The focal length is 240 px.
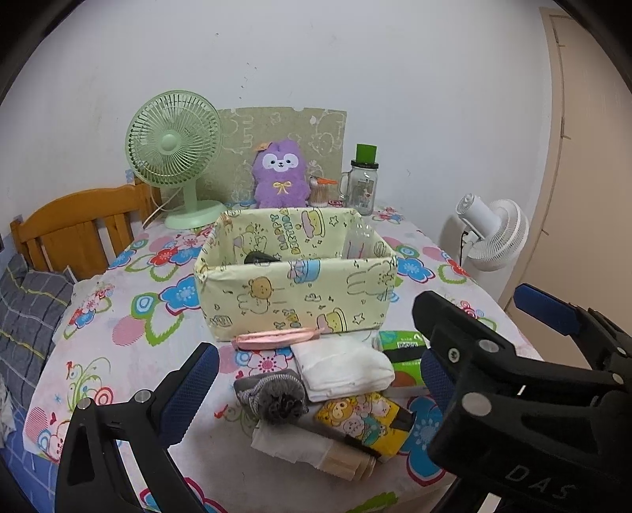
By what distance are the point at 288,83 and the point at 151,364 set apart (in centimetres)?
70.0

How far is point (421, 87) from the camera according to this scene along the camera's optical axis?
21.61 inches

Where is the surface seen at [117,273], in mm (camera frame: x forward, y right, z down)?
(339, -377, -4)

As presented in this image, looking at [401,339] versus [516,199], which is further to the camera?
[516,199]

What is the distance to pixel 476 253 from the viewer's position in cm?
71.4

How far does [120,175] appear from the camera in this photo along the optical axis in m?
0.520

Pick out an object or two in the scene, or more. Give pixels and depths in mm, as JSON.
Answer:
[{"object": "box", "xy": [296, 292], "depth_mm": 220}, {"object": "floral tablecloth", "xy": [118, 315], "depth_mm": 256}, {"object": "white cloth", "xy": [343, 367], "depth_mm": 183}, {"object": "green fan", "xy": [173, 145], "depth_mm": 361}, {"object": "grey sock", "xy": [273, 394], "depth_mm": 156}]

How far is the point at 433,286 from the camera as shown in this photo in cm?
36.3

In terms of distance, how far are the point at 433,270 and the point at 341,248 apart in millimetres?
180

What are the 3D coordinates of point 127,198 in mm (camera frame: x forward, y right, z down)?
(542, -580, -235)

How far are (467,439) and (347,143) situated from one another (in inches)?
29.04

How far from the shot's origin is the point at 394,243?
0.487m

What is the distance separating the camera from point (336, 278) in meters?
0.221

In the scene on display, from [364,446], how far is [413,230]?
0.517 meters

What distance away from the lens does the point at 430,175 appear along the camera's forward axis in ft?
2.390

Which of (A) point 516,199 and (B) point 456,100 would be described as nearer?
(B) point 456,100

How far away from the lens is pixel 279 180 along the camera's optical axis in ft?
1.803

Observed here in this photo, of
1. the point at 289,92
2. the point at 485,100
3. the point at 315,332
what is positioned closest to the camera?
the point at 315,332
